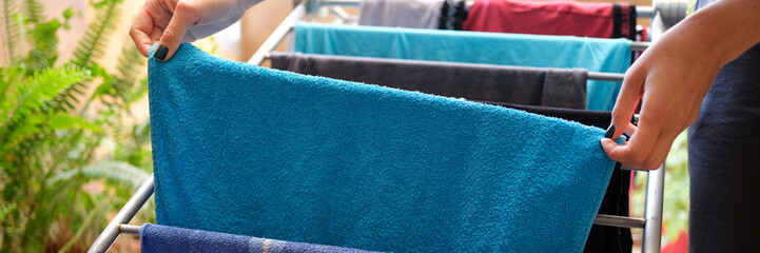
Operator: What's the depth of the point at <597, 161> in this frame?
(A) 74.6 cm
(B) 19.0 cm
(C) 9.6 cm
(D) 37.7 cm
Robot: (A)
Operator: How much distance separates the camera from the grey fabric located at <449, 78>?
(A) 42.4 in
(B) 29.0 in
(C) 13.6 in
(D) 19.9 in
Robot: (A)
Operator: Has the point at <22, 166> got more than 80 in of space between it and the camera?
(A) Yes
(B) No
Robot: (B)
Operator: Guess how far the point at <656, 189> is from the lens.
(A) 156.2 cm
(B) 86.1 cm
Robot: (B)
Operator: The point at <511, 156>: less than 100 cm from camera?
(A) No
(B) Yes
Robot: (B)
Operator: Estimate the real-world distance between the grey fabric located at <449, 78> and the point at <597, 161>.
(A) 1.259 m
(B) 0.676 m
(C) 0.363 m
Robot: (C)
